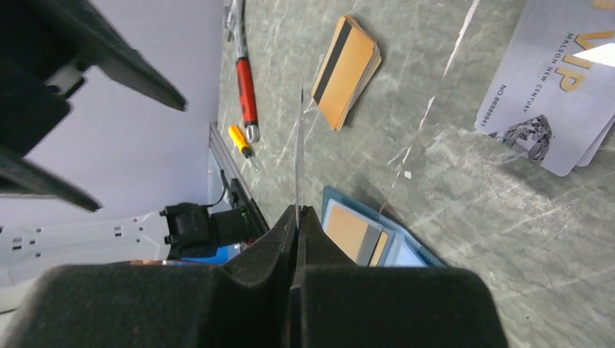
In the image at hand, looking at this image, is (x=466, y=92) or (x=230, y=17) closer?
(x=466, y=92)

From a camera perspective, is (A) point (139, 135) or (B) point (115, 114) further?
(A) point (139, 135)

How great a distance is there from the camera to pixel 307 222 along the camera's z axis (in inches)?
4.52

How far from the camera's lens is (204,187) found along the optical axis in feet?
2.833

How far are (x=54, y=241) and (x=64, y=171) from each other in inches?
13.17

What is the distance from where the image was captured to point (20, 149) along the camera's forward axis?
0.166m

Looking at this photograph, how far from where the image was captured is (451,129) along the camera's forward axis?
8.16 inches

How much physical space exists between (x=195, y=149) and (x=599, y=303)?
0.767 metres

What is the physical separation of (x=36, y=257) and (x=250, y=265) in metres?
0.453

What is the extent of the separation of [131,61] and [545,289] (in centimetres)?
23.8

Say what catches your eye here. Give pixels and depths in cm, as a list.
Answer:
- yellow-handled screwdriver [240, 140]: 55.2 cm

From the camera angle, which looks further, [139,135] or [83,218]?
[83,218]

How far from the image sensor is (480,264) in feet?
0.657

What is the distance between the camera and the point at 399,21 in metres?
0.233

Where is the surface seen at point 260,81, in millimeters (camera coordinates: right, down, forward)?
(-79, -136, 470)

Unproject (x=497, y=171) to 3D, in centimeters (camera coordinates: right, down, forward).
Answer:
(10.8, -0.1, 18.4)

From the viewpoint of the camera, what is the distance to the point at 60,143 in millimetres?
616

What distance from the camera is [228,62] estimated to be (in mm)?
589
